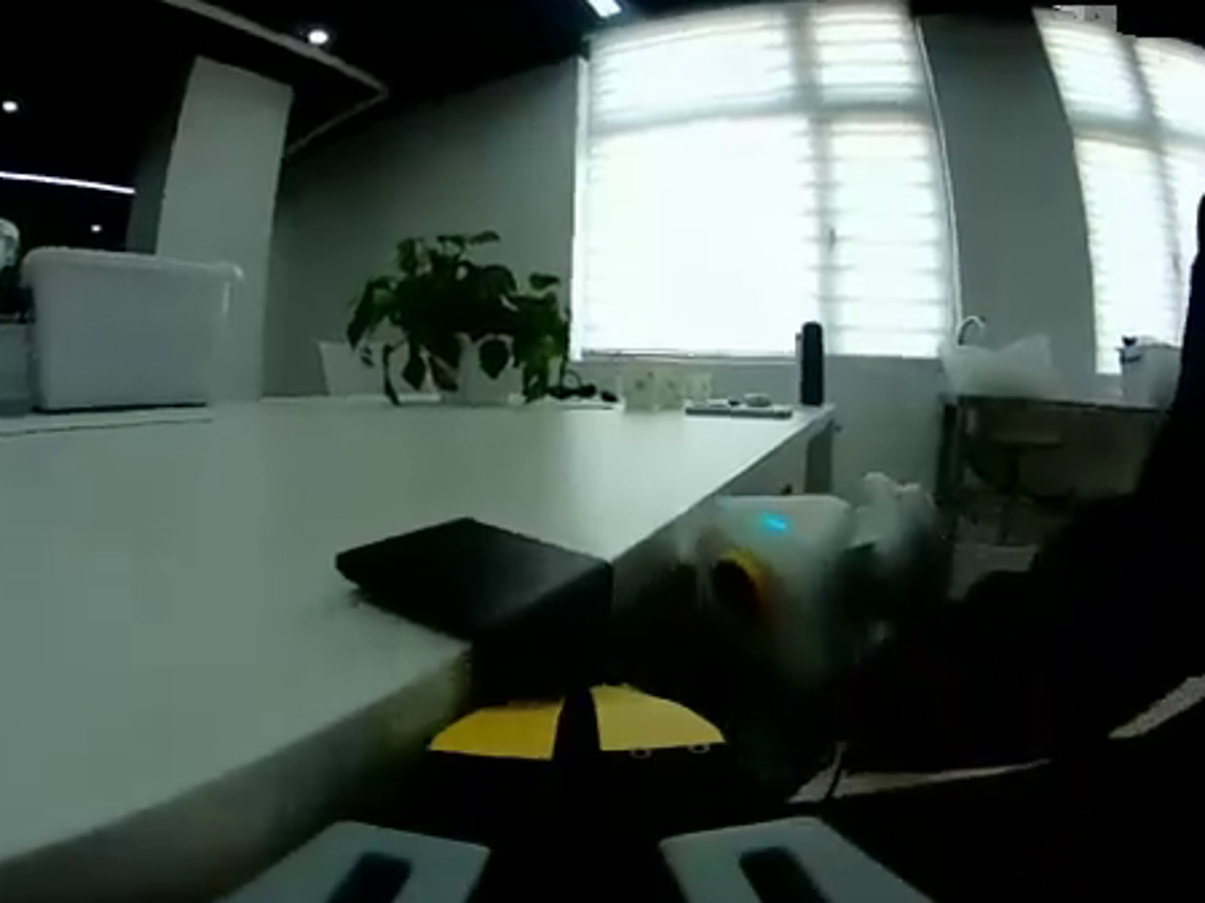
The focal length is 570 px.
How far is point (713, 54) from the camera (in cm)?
230.0
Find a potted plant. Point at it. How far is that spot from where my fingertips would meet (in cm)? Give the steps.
Where the fingertips would meet: pixel (566, 635), depth ≈ 12.4 cm
Potted plant: pixel (461, 322), depth ≈ 97.1 cm
Forward = object depth − fingertip depth = 97.1 − 12.4 = 84.7 cm
Right of the fingertips ≈ -20.0 cm
Down from the fingertips ≈ -21.7 cm
Total distance = √(forward² + right² + down²) = √(84.7² + (-20.0)² + (-21.7)²) = 89.7 cm
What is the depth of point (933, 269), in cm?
191.0
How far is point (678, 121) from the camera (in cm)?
241.2
